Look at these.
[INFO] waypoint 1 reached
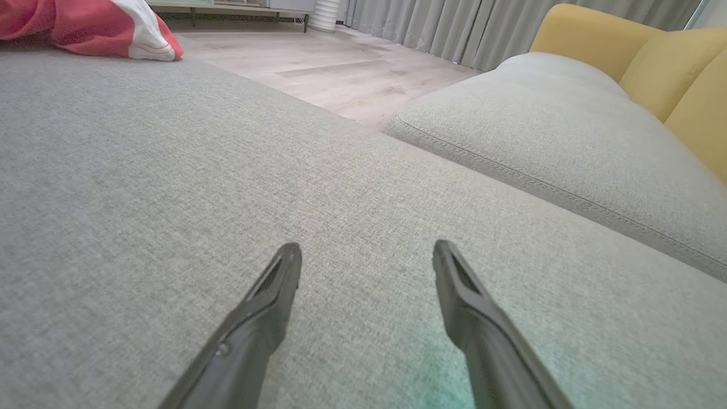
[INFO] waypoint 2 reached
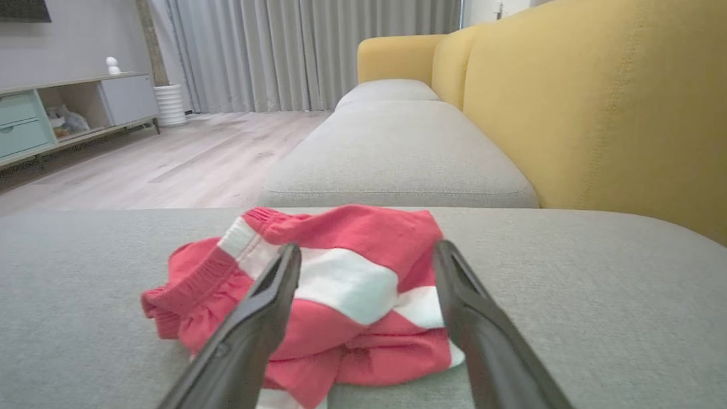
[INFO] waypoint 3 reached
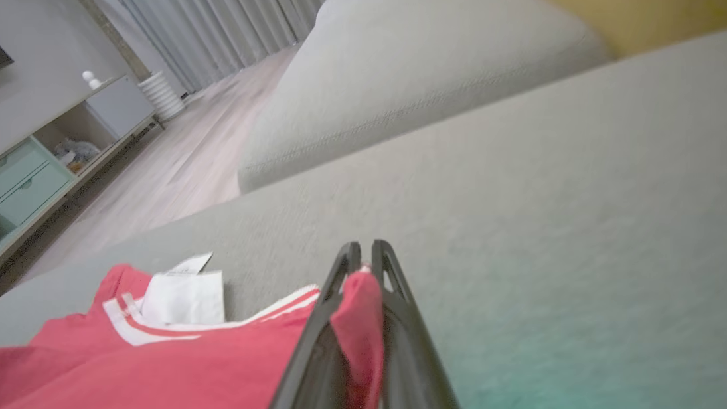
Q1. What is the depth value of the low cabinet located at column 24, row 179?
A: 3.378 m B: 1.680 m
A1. B

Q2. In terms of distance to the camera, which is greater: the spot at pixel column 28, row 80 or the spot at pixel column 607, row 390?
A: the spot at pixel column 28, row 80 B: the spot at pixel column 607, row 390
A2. A

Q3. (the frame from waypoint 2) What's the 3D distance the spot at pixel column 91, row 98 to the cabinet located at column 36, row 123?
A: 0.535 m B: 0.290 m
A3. A

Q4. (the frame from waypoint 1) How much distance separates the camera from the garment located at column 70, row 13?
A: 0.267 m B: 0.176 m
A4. A

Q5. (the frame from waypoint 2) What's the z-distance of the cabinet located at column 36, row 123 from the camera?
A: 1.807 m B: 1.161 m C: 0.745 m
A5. A

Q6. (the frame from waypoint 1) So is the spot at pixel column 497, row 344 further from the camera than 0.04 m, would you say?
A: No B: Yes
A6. B

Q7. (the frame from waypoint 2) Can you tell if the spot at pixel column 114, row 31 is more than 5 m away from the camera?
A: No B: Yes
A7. A

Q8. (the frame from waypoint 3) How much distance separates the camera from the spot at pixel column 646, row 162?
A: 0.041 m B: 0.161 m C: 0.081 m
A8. B

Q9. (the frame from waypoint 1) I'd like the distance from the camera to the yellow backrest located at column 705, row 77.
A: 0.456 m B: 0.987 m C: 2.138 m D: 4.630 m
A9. B

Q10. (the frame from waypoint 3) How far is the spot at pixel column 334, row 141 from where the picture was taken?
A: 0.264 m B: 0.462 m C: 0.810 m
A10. B

